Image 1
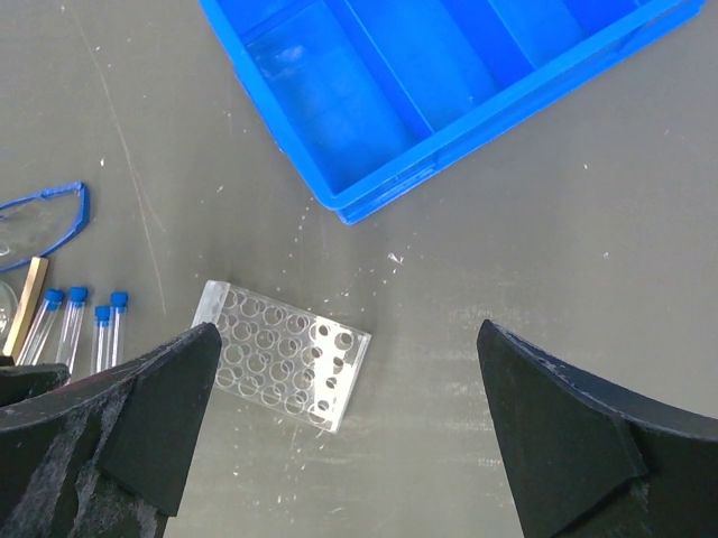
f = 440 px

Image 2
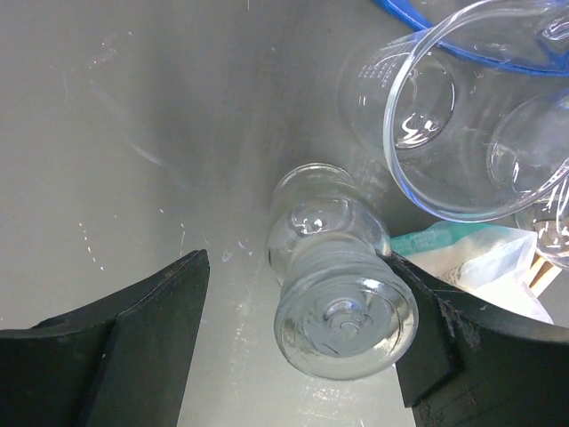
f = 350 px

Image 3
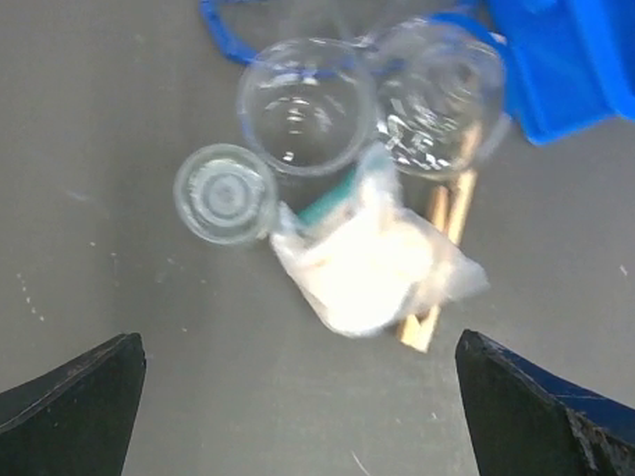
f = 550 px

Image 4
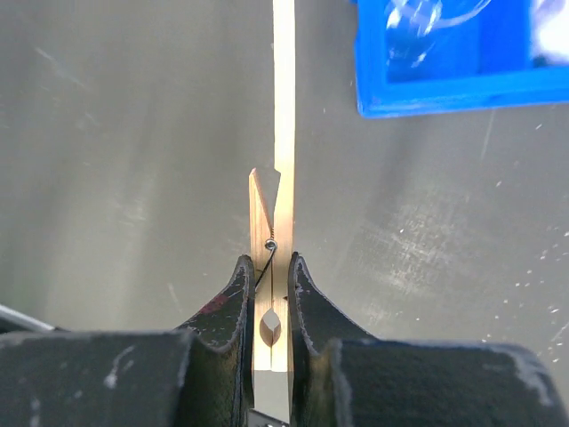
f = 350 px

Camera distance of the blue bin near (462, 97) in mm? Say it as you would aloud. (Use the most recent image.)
one hundred seventy-four millimetres

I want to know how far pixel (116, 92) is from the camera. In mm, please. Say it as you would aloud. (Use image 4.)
two hundred seventy-three millimetres

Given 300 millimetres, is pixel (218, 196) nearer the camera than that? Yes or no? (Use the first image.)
no

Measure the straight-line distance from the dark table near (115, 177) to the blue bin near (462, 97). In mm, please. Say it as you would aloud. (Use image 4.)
two hundred fifty-four millimetres

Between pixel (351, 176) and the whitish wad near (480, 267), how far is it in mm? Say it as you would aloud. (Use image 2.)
sixty-seven millimetres

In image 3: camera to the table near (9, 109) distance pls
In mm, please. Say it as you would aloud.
two hundred eighty-three millimetres

